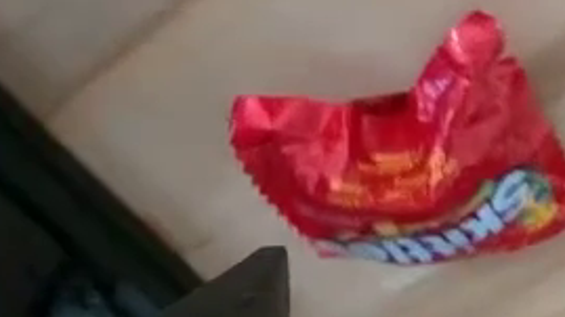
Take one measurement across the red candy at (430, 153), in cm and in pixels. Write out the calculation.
True size ≈ 6.7 cm
Opposite edges: (277, 209), (543, 113)
Size in pixels = √((543 − 277)² + (209 − 113)²) = 283 px
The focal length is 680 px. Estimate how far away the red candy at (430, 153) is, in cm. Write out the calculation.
Distance from the camera = focal length × true size ÷ size in pixels = 680 × 6.7 ÷ 283 = 16.1 cm
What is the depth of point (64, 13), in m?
0.166
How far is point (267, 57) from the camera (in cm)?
16.7
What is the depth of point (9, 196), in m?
0.169
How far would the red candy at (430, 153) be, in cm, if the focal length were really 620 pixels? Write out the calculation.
Distance from the camera = focal length × true size ÷ size in pixels = 620 × 6.7 ÷ 283 = 14.7 cm
